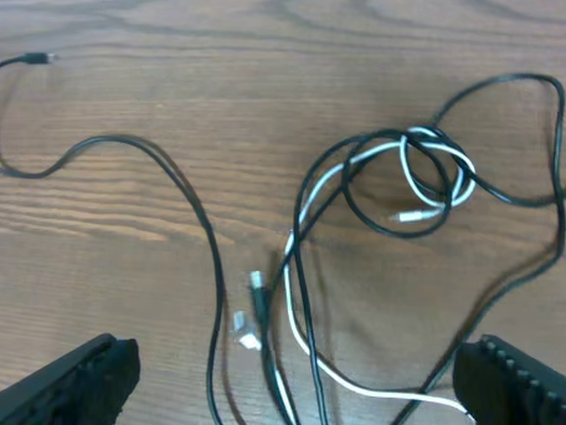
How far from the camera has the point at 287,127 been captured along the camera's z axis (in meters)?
0.365

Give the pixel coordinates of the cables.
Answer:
[302,241]

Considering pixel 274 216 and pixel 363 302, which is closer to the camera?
pixel 363 302

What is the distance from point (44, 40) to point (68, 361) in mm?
501

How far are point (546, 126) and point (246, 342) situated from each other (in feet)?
0.975

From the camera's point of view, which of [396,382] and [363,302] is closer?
[396,382]

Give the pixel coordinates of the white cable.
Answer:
(289, 297)

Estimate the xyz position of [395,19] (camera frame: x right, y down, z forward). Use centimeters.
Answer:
(10.7, -18.4, 38.1)

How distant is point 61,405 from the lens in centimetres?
6.7

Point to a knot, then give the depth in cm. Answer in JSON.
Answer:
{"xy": [426, 179], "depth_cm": 32.4}

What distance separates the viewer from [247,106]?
1.249 feet

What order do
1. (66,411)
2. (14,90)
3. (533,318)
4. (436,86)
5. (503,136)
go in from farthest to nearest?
(14,90) → (436,86) → (503,136) → (533,318) → (66,411)

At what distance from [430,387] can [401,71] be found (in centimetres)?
26.4

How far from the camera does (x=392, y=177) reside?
1.084 feet

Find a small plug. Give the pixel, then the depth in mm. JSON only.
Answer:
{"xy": [45, 57], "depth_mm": 451}

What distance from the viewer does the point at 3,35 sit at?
480 millimetres

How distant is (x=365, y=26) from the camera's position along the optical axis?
15.14 inches

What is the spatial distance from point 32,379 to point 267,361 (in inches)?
9.76

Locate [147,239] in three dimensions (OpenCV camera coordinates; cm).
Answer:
(-11.8, 2.3, 35.6)

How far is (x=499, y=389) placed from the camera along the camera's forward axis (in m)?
0.075

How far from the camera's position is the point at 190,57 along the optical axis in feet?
1.356
